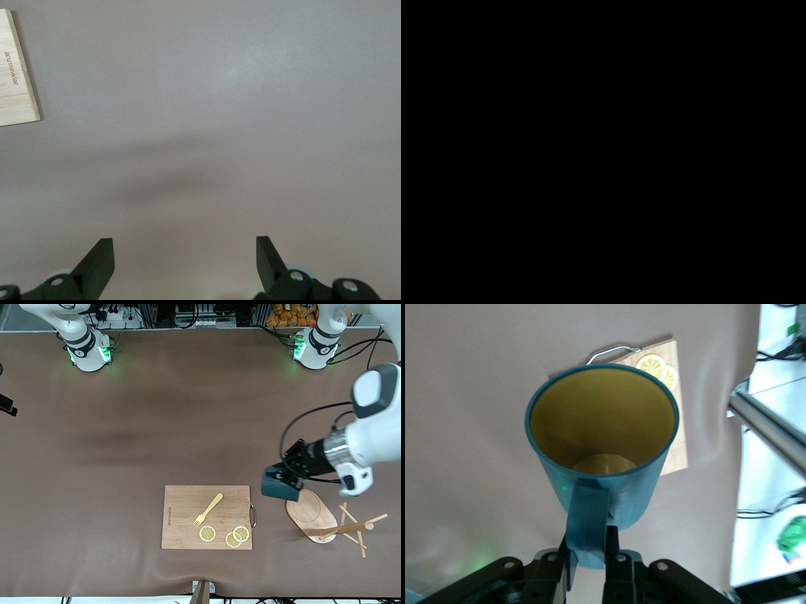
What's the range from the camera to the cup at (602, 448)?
21 cm
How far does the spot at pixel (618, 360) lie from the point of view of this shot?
44 cm
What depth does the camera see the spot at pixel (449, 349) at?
40 cm
